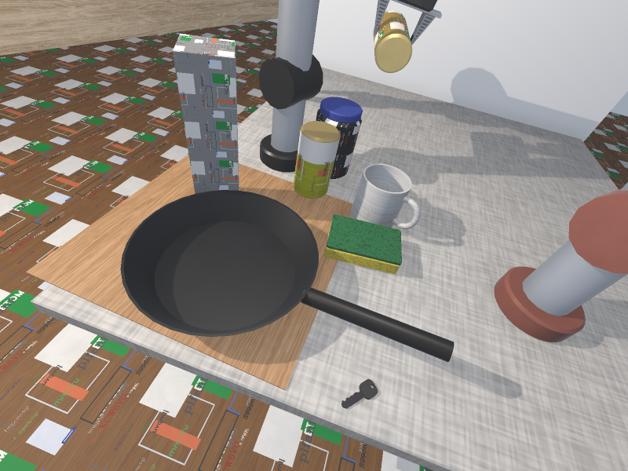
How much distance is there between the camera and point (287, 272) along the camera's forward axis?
1.407 feet

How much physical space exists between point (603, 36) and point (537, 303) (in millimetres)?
900

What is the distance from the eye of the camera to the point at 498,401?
0.35 metres

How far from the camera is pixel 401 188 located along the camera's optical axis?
51.8cm

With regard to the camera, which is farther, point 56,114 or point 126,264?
point 56,114

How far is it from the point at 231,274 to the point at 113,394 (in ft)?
2.62

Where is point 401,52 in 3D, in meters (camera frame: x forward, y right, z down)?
(0.538, 0.156, -0.327)

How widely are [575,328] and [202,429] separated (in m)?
0.93

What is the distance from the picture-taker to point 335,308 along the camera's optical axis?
0.35 metres

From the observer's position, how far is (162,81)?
2404mm

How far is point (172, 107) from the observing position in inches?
84.21

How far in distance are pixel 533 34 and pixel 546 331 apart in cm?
90.0

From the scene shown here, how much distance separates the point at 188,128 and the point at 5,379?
3.423 ft

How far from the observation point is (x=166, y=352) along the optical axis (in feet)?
1.09

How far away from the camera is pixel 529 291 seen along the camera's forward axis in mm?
426

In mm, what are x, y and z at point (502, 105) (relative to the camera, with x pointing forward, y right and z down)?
(1003, 626, -432)

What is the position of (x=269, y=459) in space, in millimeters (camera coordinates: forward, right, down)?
(845, -124, 629)

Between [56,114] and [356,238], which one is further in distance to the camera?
[56,114]

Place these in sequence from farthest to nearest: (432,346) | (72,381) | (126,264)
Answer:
(72,381), (126,264), (432,346)

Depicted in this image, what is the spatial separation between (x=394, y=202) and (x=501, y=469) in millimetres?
341

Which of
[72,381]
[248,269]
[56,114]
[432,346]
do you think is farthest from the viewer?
[56,114]

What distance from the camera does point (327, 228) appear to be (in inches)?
20.04

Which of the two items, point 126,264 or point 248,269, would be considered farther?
point 248,269
